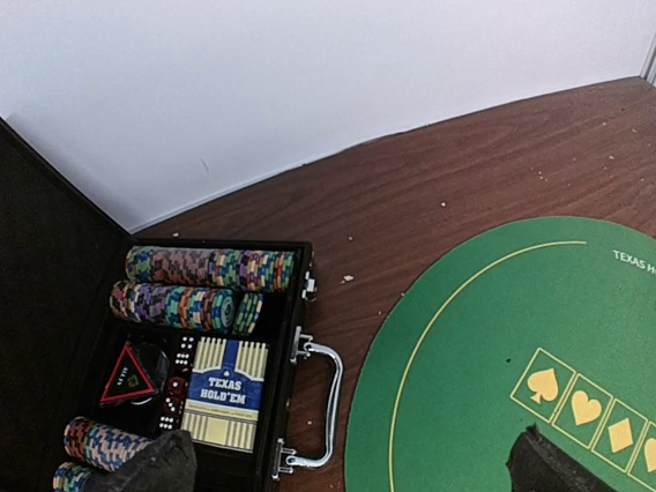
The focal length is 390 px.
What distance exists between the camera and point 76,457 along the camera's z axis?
259 millimetres

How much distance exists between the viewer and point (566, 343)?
30.0 cm

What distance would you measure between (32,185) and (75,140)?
0.230ft

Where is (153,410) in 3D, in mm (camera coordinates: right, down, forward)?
(-155, 142, 297)

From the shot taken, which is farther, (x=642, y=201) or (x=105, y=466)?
(x=642, y=201)

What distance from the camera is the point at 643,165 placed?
421mm

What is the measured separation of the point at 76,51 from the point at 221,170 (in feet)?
0.73

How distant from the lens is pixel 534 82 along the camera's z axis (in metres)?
0.51

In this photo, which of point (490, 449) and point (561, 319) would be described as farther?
point (561, 319)

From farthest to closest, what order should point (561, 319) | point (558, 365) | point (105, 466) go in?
point (561, 319) > point (558, 365) > point (105, 466)

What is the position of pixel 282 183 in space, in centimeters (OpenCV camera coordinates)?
(-5.5, -7.6, 46.3)

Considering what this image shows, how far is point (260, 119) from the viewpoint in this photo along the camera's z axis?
0.42 m

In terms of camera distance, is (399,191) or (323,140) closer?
(399,191)

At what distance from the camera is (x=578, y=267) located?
343 millimetres

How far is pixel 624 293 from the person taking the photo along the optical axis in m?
0.32

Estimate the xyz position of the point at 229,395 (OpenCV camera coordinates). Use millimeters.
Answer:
(-80, 119, 290)

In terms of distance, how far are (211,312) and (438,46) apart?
394 mm

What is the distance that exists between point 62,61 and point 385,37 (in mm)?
338

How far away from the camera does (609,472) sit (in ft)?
0.74

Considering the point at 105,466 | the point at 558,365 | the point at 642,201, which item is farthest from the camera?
the point at 642,201

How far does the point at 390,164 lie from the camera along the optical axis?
461 mm

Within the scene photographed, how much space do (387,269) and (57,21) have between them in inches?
15.56

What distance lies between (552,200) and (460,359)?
233mm
